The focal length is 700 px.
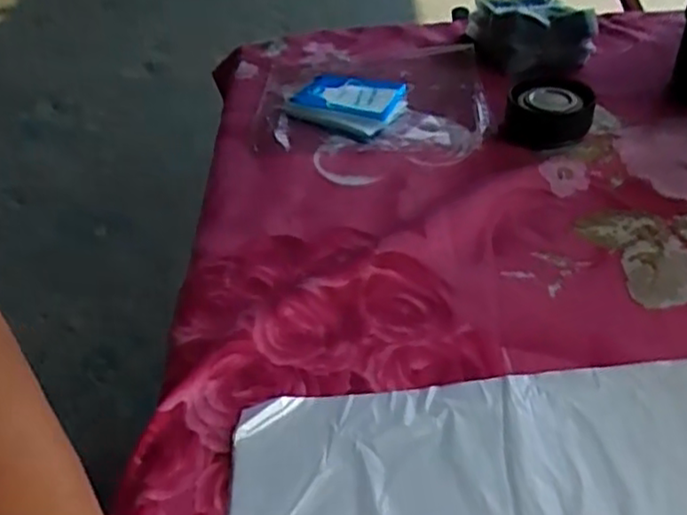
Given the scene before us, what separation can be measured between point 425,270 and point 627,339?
126 mm

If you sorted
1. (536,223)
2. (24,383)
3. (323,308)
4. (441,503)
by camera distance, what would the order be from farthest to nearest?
(536,223) → (323,308) → (441,503) → (24,383)

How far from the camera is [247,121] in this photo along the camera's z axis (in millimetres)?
606

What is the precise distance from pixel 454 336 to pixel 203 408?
0.489 feet

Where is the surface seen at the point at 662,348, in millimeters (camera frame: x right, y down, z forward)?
(179, 51, 395)

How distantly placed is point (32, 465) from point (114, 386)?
82.8 cm

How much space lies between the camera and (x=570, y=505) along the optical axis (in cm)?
33.2

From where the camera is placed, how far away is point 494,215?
1.598ft

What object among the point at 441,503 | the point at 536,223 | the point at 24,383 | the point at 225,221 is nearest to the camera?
the point at 24,383

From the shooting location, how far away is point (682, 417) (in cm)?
36.2

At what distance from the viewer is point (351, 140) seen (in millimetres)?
569

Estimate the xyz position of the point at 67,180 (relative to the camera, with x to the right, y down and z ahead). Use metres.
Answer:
(-0.597, -0.166, 1.527)

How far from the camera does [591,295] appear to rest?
42.9 centimetres

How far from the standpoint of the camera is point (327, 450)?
36.2 cm

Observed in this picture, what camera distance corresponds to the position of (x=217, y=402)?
1.296ft

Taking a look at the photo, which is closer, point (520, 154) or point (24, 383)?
point (24, 383)

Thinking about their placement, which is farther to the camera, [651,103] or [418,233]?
[651,103]

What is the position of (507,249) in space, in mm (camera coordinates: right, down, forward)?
(108, -6, 466)

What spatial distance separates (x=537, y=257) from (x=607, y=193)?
8.6 centimetres

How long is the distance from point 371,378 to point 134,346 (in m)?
0.803

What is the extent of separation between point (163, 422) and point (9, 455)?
0.115 meters

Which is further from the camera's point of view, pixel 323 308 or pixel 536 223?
pixel 536 223

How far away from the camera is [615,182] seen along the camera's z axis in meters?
0.505
